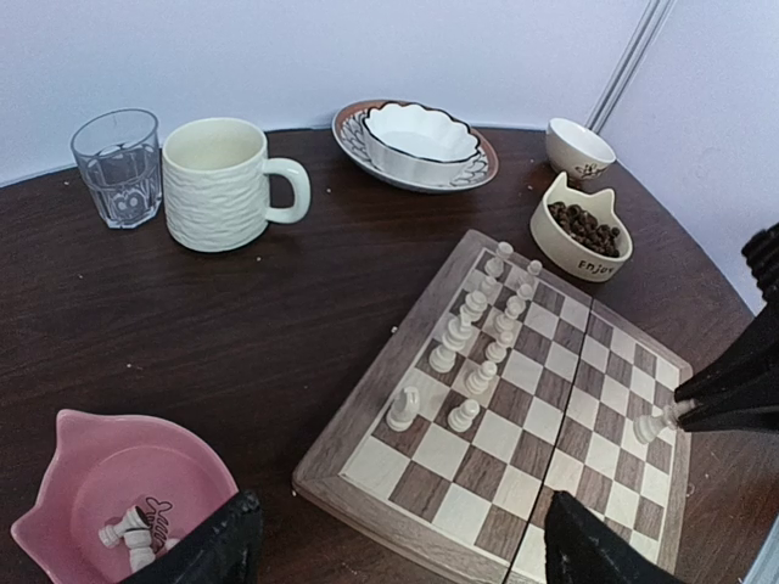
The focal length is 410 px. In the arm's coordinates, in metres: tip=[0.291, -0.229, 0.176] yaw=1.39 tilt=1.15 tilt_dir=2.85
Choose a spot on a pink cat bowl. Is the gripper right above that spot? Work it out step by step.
Pink cat bowl: at (115, 462)
Where the gripper would land: (342, 561)
Gap right in the image ≈ -0.151 m
Gap up in the image ≈ 0.033 m
Image right, in the arm's axes = (cos(yaw), sin(yaw)) = (cos(1.39), sin(1.39)) = (0.180, 0.984)
Image up, in the arm's axes = (-sin(yaw), cos(yaw)) = (-0.984, 0.180)
Move = gap right * image right + gap up * image up = -0.151 * (0.180, 0.984) + 0.033 * (-0.984, 0.180) = (-0.060, -0.143) m
New position = tip + move = (0.291, -0.229) + (-0.060, -0.143) = (0.231, -0.372) m
Length of the move = sqrt((-0.060)^2 + (-0.143)^2) = 0.155 m
Lined up (within 0.02 m)? 0.155 >= 0.02, so no
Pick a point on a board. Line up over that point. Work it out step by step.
Board: at (458, 501)
Where the gripper would land: (342, 561)
Gap right in the image ≈ 0.066 m
Gap up in the image ≈ 0.038 m
Image right, in the arm's axes = (cos(yaw), sin(yaw)) = (cos(1.39), sin(1.39)) = (0.180, 0.984)
Image up, in the arm's axes = (-sin(yaw), cos(yaw)) = (-0.984, 0.180)
Move = gap right * image right + gap up * image up = 0.066 * (0.180, 0.984) + 0.038 * (-0.984, 0.180) = (-0.026, 0.072) m
New position = tip + move = (0.291, -0.229) + (-0.026, 0.072) = (0.265, -0.157) m
Length of the move = sqrt((-0.026)^2 + 0.072^2) = 0.077 m
Lined up already (within 0.02 m)? 0.077 >= 0.02, so no
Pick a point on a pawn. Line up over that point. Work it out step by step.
Pawn: at (460, 419)
Where the gripper would land: (342, 561)
Gap right in the image ≈ 0.067 m
Gap up in the image ≈ 0.090 m
Image right, in the arm's axes = (cos(yaw), sin(yaw)) = (cos(1.39), sin(1.39)) = (0.180, 0.984)
Image up, in the arm's axes = (-sin(yaw), cos(yaw)) = (-0.984, 0.180)
Move = gap right * image right + gap up * image up = 0.067 * (0.180, 0.984) + 0.090 * (-0.984, 0.180) = (-0.076, 0.082) m
New position = tip + move = (0.291, -0.229) + (-0.076, 0.082) = (0.215, -0.147) m
Length of the move = sqrt((-0.076)^2 + 0.082^2) = 0.112 m
Lined up already (within 0.02 m)? 0.112 >= 0.02, so no
